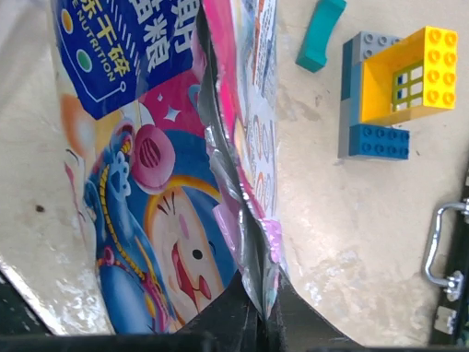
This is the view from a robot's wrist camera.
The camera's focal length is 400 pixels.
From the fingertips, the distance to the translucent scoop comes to 12.0 inches.
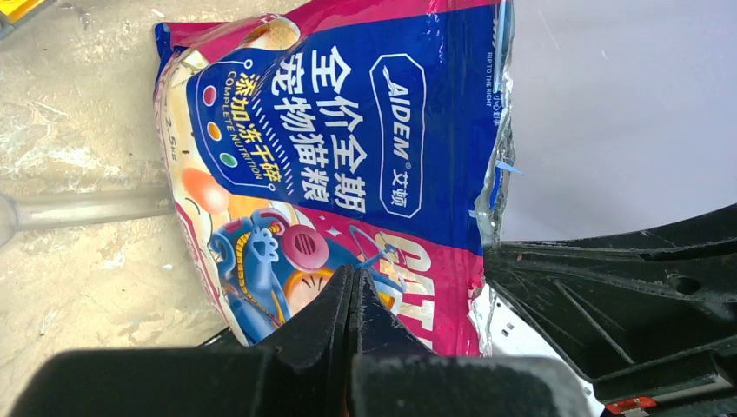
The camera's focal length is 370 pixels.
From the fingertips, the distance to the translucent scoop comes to 11.8 inches.
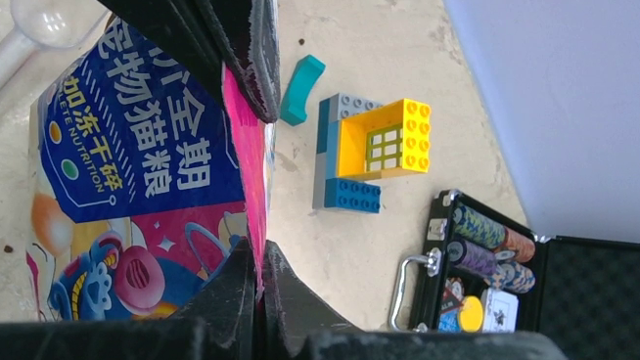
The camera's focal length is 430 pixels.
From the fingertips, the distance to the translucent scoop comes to 13.0 inches.
